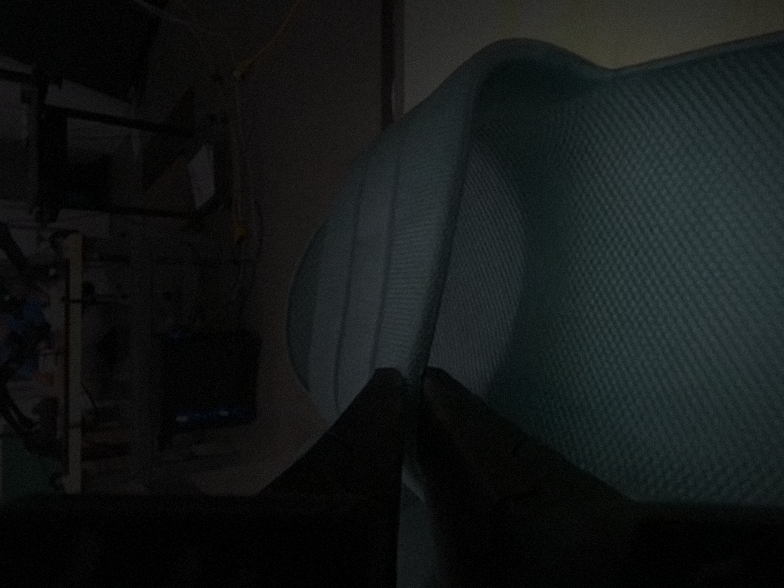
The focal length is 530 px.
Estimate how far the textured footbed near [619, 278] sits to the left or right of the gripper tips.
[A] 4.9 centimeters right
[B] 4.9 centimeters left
[A]

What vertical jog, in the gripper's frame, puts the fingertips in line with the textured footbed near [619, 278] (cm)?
1.9 centimeters up

